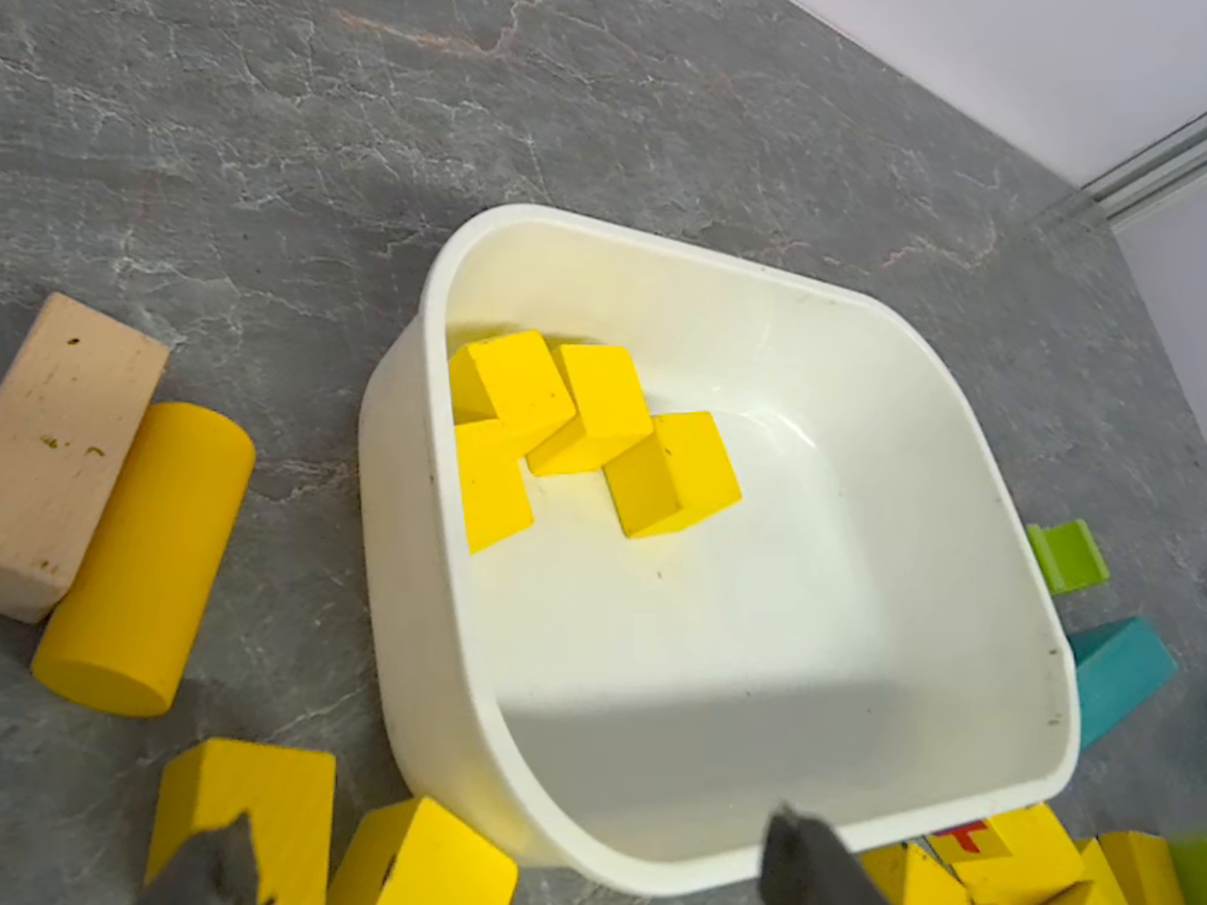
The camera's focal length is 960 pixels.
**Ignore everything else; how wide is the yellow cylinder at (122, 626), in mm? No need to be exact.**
Approximately 27 millimeters

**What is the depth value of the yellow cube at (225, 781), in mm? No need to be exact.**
Approximately 194 millimeters

